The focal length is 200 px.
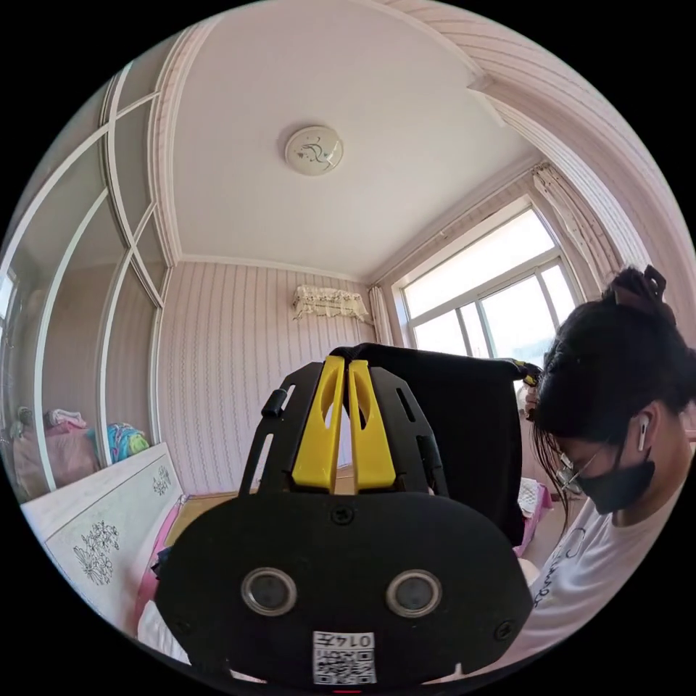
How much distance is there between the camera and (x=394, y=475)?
6.2 cm

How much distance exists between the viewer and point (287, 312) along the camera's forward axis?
245.4 cm

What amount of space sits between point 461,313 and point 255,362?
257.4 cm

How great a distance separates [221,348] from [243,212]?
1.440 metres

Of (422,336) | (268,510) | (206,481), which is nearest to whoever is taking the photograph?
(268,510)

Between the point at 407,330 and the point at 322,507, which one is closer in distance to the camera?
the point at 322,507

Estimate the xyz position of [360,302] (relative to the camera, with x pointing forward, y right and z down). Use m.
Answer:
(2.894, 0.138, -0.746)

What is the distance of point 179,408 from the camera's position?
1585 mm

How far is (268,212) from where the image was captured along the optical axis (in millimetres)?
1674

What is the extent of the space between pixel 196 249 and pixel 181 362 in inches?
52.53

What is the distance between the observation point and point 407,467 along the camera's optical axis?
0.209 ft

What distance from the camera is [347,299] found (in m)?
2.764

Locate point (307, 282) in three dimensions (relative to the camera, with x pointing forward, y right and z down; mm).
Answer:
(2707, -604, -1001)

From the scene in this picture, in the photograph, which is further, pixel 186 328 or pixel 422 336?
pixel 422 336

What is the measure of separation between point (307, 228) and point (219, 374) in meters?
1.860

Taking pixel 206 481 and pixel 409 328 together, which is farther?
pixel 409 328

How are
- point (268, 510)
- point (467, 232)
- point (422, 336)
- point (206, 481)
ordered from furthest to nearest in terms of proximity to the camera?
point (422, 336), point (467, 232), point (206, 481), point (268, 510)

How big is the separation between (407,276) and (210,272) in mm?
2706

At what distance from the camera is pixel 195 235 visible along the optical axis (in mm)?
1612

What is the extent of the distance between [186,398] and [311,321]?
5.687 ft

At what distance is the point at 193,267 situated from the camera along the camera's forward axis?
191.9cm

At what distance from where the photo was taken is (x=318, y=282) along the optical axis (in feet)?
9.163

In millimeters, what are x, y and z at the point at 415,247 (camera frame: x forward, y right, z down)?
(2595, 909, -1517)
